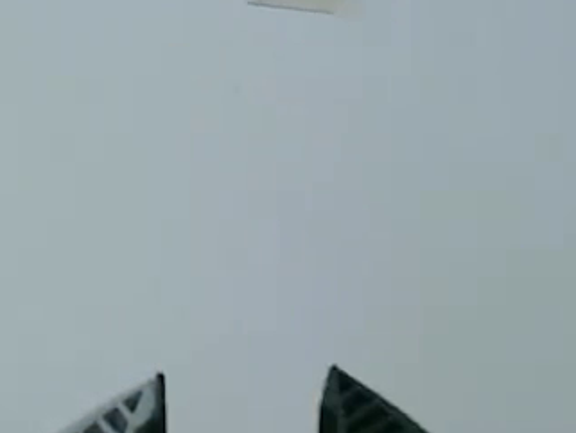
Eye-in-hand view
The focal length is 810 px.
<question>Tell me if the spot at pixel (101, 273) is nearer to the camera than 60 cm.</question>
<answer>Yes</answer>
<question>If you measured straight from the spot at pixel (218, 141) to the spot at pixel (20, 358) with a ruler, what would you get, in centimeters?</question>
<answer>12.7 cm</answer>
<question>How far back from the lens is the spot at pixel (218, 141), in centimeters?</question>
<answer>35.7 cm</answer>
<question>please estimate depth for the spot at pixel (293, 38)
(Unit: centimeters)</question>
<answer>36.5 cm</answer>
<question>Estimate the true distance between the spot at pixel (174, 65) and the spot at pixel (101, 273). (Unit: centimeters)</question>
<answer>9.5 cm</answer>
